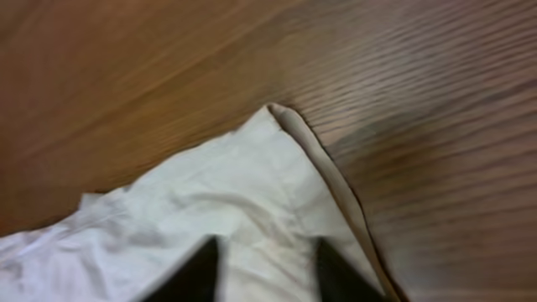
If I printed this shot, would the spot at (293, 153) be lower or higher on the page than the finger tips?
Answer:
higher
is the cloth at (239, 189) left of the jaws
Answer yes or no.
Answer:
yes
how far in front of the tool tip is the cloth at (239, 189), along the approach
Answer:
about 5 inches
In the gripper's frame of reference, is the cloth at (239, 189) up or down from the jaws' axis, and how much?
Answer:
2 inches down
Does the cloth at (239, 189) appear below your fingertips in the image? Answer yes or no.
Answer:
no
